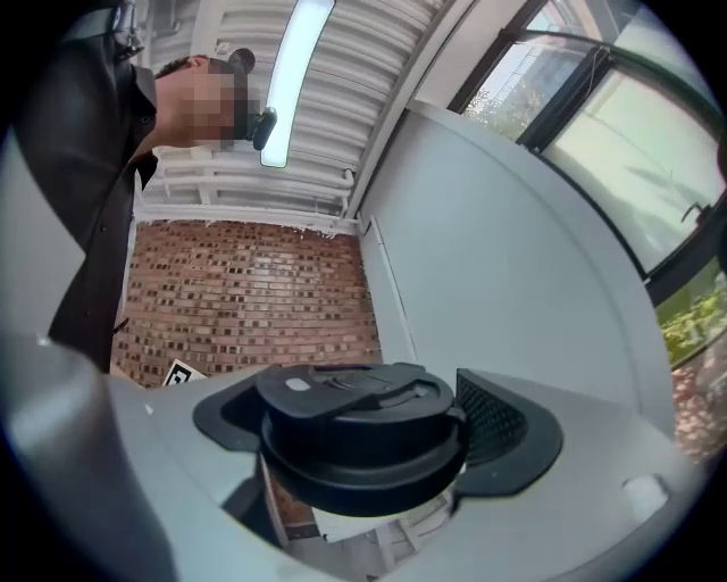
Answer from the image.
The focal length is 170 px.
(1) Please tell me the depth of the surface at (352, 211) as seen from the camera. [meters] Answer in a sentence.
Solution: Looking through the camera, the surface at (352, 211) is about 1.81 m away.
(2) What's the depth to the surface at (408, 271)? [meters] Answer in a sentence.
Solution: The surface at (408, 271) has a depth from the camera of 1.01 m.
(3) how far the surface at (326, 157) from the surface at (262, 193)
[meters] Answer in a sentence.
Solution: The direct distance between the surface at (326, 157) and the surface at (262, 193) works out to 0.80 m.
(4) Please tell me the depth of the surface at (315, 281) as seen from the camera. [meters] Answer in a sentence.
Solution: The z-distance from the camera to the surface at (315, 281) is 1.36 m.
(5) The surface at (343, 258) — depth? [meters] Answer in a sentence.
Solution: The distance between the lens and the surface at (343, 258) is 1.60 m.
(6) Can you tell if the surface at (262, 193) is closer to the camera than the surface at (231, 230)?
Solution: no
